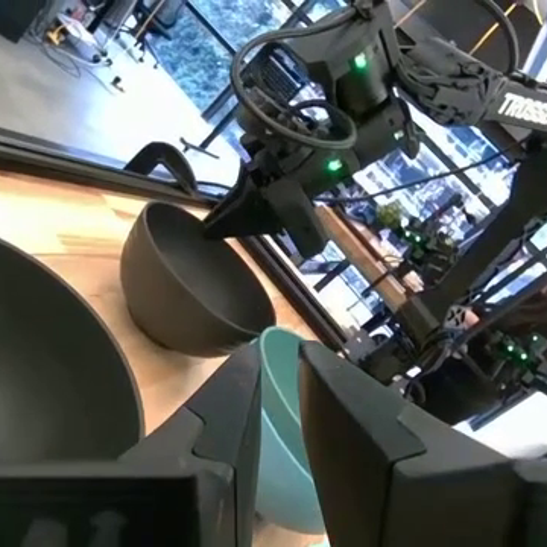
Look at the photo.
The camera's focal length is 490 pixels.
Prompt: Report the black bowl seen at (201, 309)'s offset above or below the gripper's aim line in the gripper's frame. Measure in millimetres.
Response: 91 mm down.

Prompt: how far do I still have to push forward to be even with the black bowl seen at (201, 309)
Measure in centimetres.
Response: 23.9 cm.

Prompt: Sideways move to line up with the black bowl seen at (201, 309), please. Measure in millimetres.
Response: 33 mm left.

